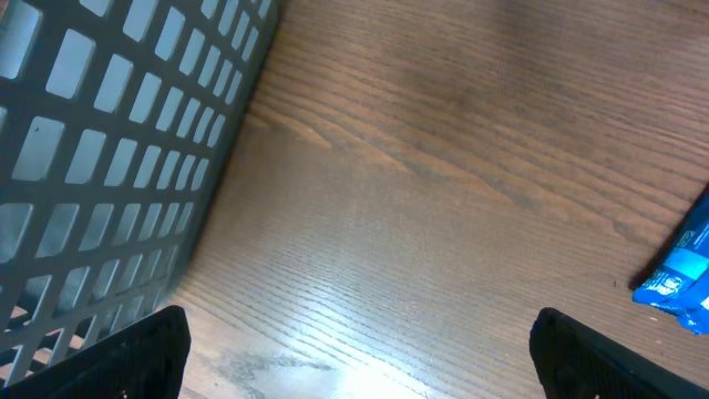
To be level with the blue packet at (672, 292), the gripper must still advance 140 mm.
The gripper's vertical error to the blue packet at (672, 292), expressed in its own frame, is 107 mm down.
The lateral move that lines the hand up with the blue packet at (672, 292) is 238 mm right.
